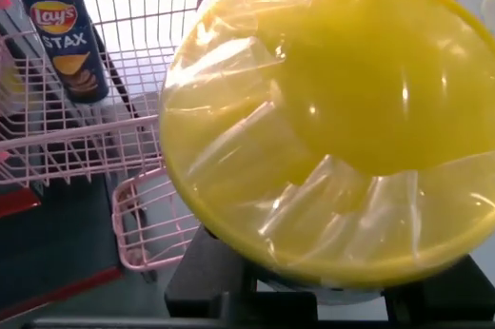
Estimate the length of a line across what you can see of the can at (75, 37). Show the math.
Real span ≈ 6.5 cm
Endpoints: (45, 48), (92, 32)
Apparent span = √((92 − 45)² + (48 − 32)²) = 50 px
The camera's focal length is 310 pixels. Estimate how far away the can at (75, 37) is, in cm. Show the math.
Distance from the camera = focal length × real span / apparent span = 310 × 6.5 / 50 = 40.3 cm
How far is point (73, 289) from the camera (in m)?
0.841
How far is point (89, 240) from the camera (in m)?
0.870
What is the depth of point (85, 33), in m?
0.439
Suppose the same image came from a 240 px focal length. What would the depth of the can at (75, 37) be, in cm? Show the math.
Distance from the camera = focal length × real span / apparent span = 240 × 6.5 / 50 = 31.2 cm
